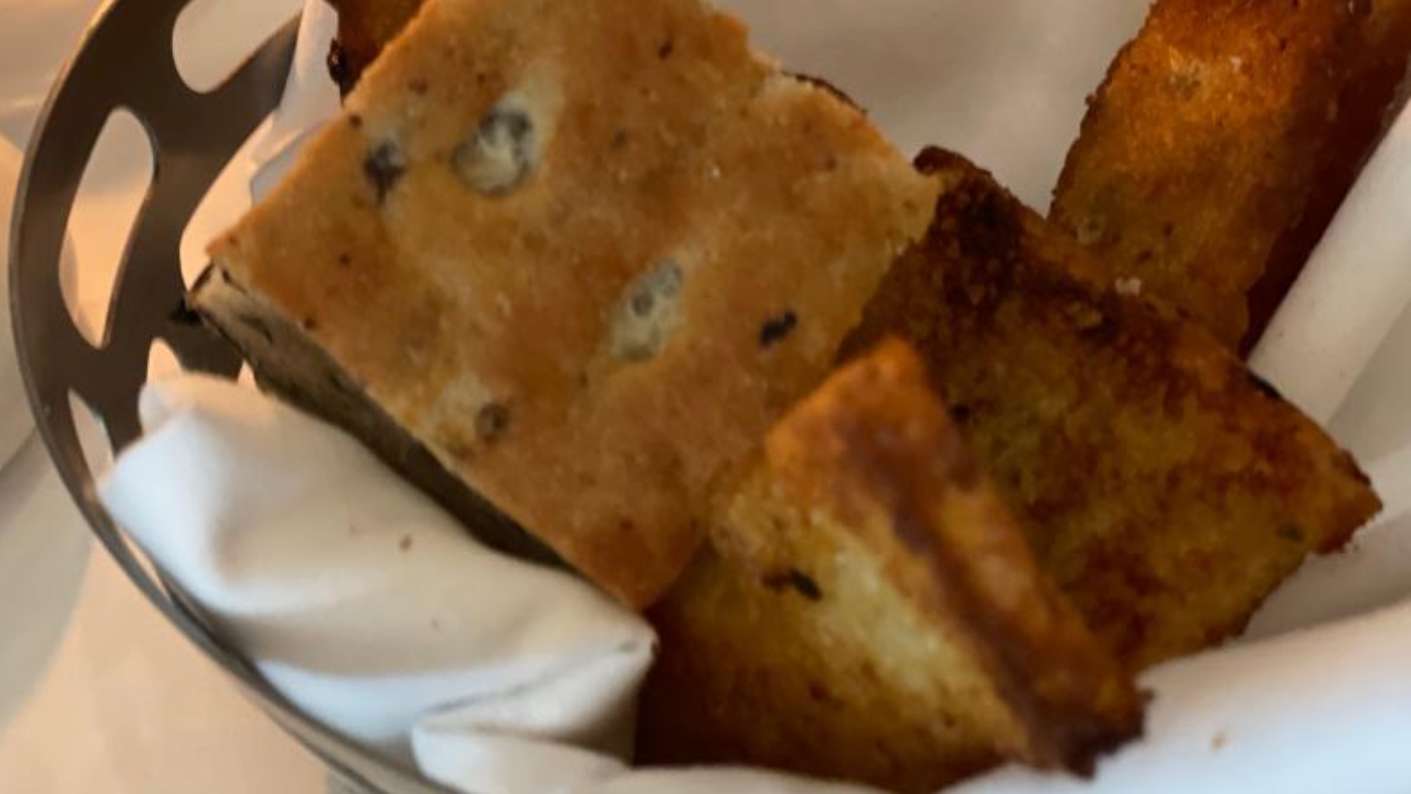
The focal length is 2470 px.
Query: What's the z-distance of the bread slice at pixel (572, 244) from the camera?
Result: Close to 26.5 centimeters.
